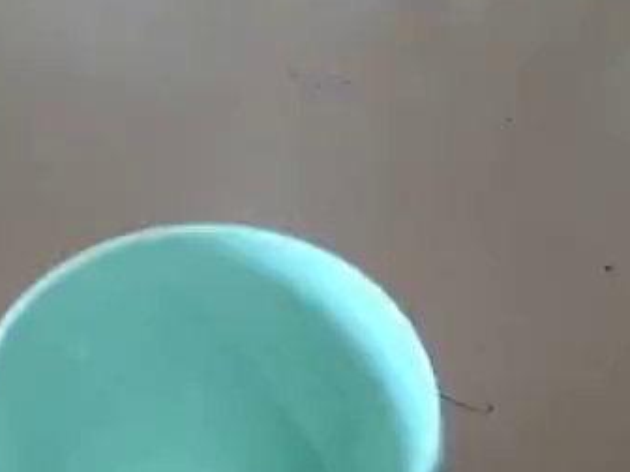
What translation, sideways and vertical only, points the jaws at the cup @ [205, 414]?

0.1 cm left, then 0.2 cm up

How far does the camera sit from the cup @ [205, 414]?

16.8 cm

